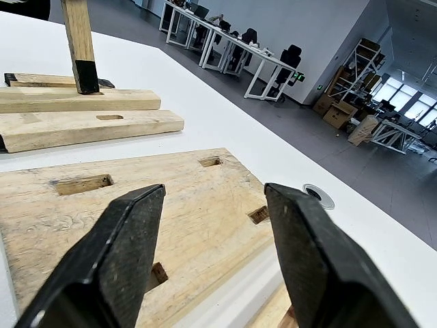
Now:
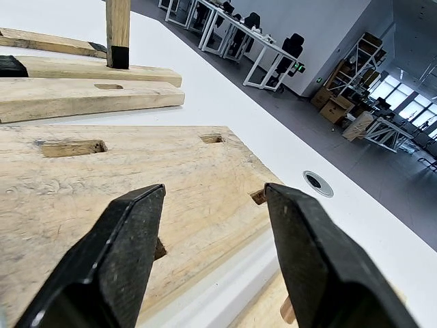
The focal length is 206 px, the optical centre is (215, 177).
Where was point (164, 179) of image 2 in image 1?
[165, 206]
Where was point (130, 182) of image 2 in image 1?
hidden
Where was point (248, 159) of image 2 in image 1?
[246, 179]
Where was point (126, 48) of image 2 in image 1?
moved
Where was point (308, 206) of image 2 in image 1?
on the gripper
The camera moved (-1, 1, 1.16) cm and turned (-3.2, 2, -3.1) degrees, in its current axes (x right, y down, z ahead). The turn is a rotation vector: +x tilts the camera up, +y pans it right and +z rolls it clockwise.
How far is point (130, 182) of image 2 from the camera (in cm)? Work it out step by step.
In image 1: hidden, so can't triangulate
Estimated depth ≈ 14.5 cm
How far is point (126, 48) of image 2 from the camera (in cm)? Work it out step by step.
In image 1: it moved, so can't triangulate
Estimated depth ≈ 27.9 cm
